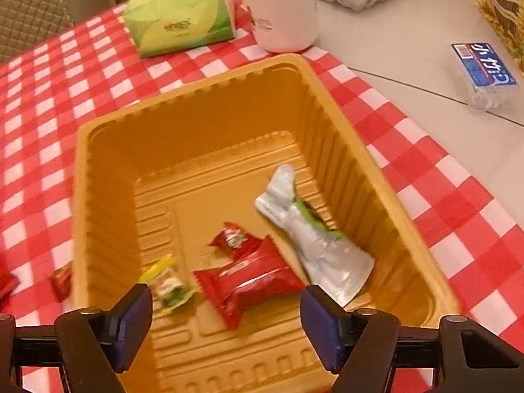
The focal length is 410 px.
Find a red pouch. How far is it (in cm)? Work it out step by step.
Location: (259, 276)
Edge pixels: (210, 302), (283, 258)
Size in pixels = sqrt((283 - 210)^2 + (302 - 258)^2) = 85 px
True size: about 5.8 cm
Depth = focal length * true size / size in pixels = 410 * 5.8 / 85 = 28.0 cm
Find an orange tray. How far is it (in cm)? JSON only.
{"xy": [168, 168], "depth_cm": 38.8}
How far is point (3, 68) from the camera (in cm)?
66.7
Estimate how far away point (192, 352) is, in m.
0.27
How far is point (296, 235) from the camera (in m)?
0.29
